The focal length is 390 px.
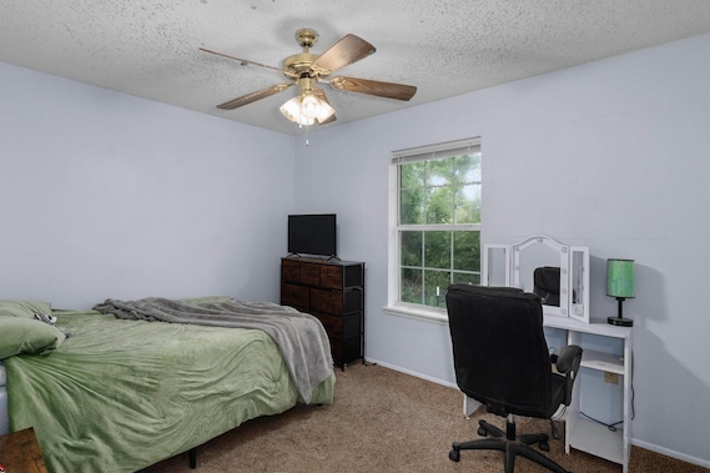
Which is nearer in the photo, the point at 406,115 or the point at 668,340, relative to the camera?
the point at 668,340

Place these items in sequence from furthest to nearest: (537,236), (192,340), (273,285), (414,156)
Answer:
1. (273,285)
2. (414,156)
3. (537,236)
4. (192,340)

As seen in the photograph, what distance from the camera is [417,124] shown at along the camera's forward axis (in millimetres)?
3685

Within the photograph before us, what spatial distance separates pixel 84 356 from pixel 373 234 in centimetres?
268

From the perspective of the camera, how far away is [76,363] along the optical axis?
190 cm

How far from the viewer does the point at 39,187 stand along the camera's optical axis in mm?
2857

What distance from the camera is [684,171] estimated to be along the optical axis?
2453 mm

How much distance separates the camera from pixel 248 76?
2.99 m

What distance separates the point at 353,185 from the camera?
4.17 metres

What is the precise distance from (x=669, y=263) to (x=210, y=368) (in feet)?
9.48

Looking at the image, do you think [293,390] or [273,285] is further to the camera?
[273,285]

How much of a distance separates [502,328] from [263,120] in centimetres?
323

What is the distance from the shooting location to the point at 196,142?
3.87 m

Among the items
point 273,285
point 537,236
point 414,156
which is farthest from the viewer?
point 273,285

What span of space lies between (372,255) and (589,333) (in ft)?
6.52

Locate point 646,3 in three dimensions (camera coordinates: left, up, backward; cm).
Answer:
(-151, 121, -209)

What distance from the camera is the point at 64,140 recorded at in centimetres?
299

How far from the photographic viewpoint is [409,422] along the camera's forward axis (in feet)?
9.16

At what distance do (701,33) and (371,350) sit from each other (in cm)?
345

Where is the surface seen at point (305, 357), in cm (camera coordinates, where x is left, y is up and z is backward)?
(37, -88, -280)

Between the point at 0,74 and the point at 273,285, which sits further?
the point at 273,285

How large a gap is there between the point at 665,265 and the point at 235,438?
116 inches

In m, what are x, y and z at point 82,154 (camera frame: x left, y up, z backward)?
(2.23, 0.67, -3.09)
